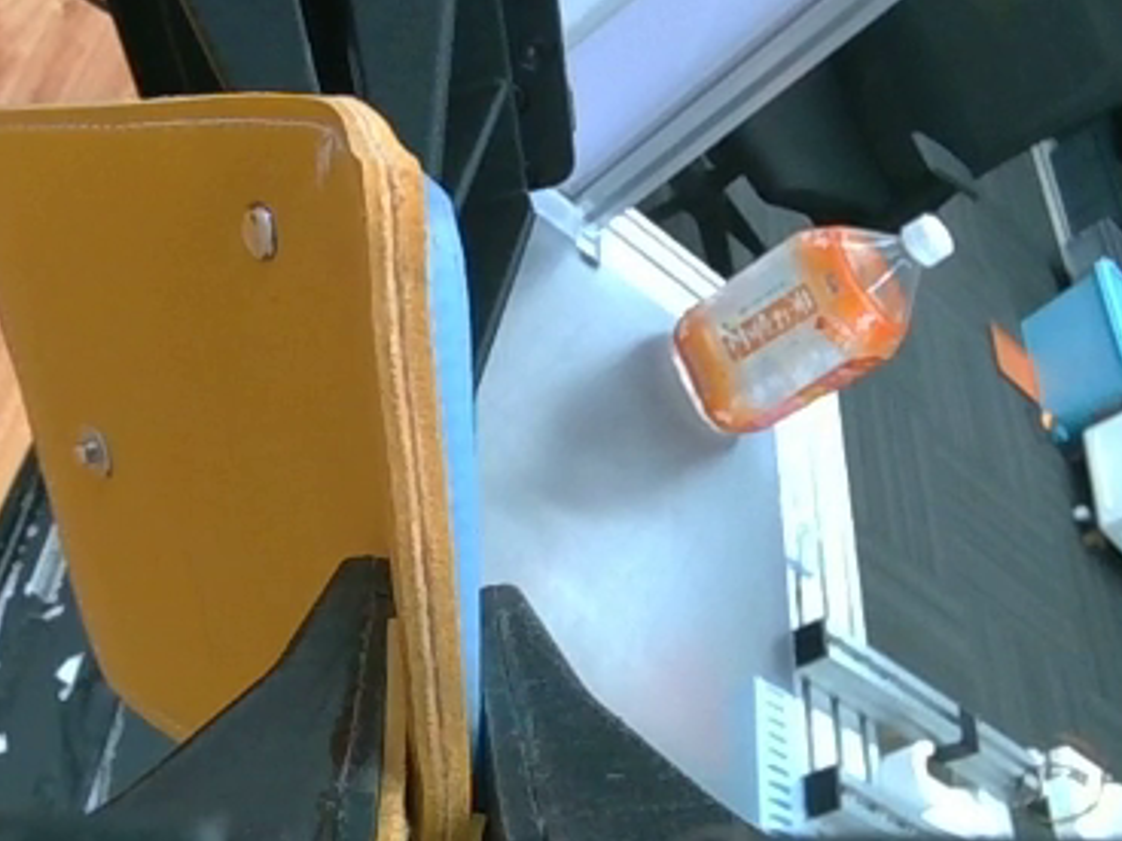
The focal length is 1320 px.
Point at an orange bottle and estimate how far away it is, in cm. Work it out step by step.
Position in the image: (803, 324)
Endpoints: (690, 387), (946, 234)
Apparent span = √((946 - 690)² + (387 - 234)²) = 298 px
True span ≈ 19.9 cm
Distance from the camera = focal length · true span / apparent span = 1320 · 19.9 / 298 = 88.1 cm
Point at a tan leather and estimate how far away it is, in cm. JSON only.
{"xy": [227, 361], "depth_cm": 15.5}
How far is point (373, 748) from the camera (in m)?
0.093
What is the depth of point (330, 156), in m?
0.123
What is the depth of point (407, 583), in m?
0.119
